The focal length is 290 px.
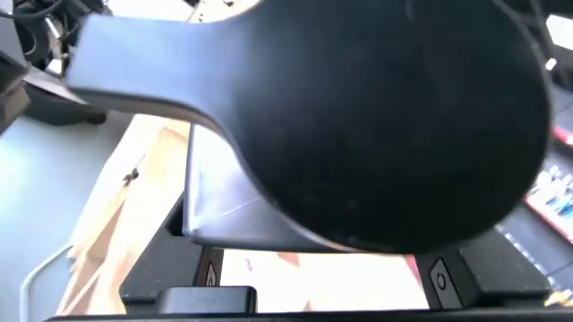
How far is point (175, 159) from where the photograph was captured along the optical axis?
793 millimetres

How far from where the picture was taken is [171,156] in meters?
0.790
